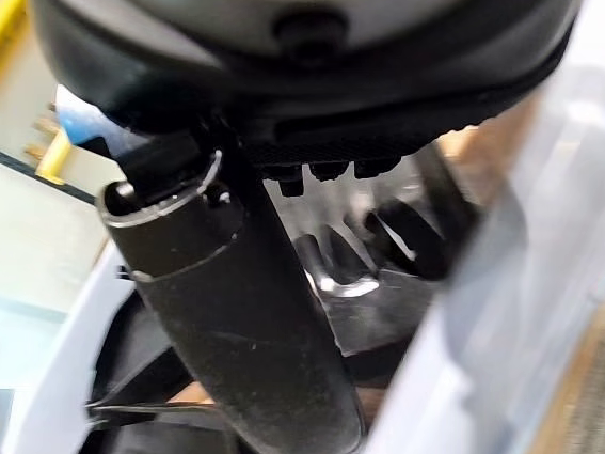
Looking at this photo, what's the depth of the spot at (212, 15) (mm)? 43 millimetres.
From the camera, how far is the spot at (255, 304) (mm)? 64 millimetres.
Give me the range from the camera to the spot at (239, 403). Use mm. 71 millimetres.
